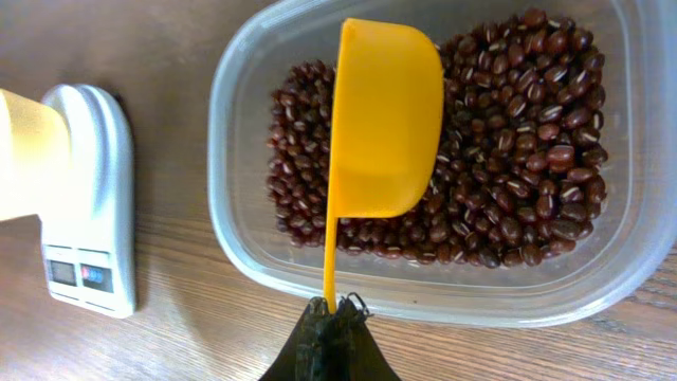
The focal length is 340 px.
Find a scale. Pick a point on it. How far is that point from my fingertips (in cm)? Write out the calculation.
Where the fingertips would meet: at (334, 316), depth: about 9.5 cm
Scale: at (88, 228), depth: about 32.5 cm
Ahead = object depth - fingertip depth = 32.5 - 9.5 = 23.0 cm
Right of the fingertips: about -23.6 cm
Down from the fingertips: about 0.2 cm
Distance = sqrt(ahead^2 + right^2 + down^2) = sqrt(23.0^2 + (-23.6)^2 + 0.2^2) = 33.0 cm
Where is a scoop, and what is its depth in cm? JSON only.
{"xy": [388, 91], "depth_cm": 10.2}
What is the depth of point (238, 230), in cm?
15.5
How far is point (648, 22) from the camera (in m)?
0.08
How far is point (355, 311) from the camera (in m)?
0.08
